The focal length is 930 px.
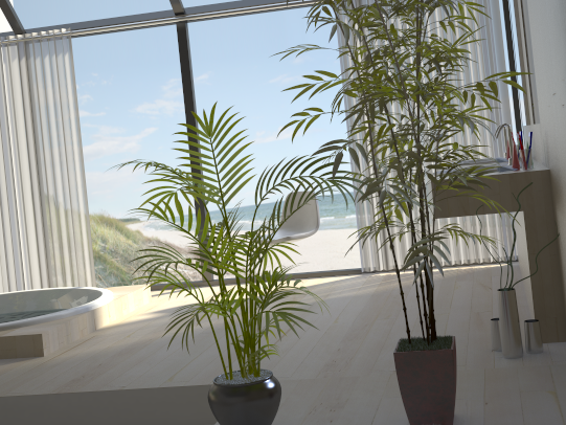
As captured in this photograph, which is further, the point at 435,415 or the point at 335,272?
the point at 335,272

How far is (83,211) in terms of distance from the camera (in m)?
7.31

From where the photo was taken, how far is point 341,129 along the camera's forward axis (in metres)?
17.2

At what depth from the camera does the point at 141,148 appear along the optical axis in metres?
17.0

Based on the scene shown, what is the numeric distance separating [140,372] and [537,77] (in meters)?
2.34

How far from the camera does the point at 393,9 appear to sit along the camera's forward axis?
119 inches

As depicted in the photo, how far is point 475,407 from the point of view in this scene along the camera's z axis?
334 centimetres

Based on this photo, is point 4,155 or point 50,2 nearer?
point 4,155

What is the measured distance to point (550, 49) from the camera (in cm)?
329

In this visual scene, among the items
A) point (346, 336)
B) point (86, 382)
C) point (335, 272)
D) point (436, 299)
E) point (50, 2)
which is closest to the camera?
point (86, 382)

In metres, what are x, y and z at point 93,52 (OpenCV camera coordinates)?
(-3.42, -2.89, 16.69)

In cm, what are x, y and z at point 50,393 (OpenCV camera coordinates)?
(-105, 81, 431)

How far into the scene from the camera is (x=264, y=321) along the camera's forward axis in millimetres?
5475

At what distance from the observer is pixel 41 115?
7279 millimetres

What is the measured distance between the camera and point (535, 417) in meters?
3.16

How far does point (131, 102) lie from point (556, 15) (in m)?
14.6

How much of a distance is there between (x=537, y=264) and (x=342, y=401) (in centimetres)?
106

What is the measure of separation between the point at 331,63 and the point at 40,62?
10.4m

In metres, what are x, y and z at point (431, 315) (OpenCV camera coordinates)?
(0.51, 0.35, 3.19)

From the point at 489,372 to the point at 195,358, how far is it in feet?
5.10

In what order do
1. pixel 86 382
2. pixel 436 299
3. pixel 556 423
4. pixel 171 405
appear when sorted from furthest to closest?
pixel 436 299
pixel 86 382
pixel 171 405
pixel 556 423

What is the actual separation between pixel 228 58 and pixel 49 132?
10.2 m

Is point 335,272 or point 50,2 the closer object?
point 335,272
